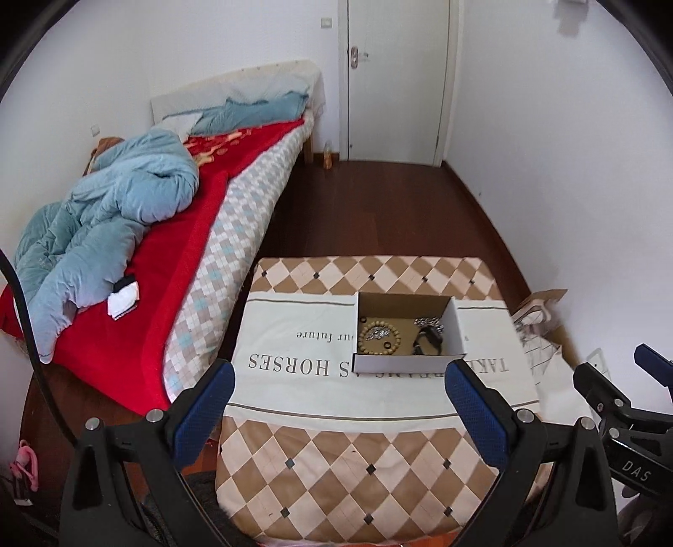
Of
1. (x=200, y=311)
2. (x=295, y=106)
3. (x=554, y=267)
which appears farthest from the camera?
(x=295, y=106)

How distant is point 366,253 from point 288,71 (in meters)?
1.55

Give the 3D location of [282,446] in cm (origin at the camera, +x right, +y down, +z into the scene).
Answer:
(-8.6, 24.4, 33.1)

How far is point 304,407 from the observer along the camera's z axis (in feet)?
1.23

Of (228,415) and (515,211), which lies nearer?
(228,415)

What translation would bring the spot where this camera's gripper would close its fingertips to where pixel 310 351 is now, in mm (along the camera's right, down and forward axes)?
(-49, 81, 314)

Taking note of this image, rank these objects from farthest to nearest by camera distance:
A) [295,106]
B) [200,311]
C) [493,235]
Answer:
[295,106]
[493,235]
[200,311]

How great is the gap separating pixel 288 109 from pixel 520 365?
6.104ft

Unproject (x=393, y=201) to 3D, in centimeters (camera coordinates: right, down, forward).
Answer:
(36.6, -55.9, 162.8)

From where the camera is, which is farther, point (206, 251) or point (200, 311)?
point (206, 251)

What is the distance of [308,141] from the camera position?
76.48 inches

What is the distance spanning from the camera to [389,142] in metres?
1.97

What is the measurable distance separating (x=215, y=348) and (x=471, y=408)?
0.52 meters

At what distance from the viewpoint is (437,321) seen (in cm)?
47.5

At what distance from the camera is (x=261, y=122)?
4.697ft

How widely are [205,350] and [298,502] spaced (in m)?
0.33

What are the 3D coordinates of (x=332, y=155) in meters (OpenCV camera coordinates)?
(-0.048, -1.150, 2.074)

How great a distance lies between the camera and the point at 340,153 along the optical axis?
2072mm

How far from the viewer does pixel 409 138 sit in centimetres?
192.5

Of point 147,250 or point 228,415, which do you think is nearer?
point 228,415

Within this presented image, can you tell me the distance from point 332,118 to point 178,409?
2.26 m

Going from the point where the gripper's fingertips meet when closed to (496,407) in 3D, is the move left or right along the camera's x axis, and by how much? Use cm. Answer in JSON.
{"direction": "right", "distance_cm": 5.6}

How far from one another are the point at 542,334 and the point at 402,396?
2.624 ft

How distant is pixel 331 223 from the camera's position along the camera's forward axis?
145.3cm

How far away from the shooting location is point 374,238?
4.469 feet

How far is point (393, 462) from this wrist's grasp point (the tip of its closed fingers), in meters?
0.30

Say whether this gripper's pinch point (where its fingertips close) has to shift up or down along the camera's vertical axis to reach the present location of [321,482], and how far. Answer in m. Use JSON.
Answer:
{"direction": "down", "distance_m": 0.251}
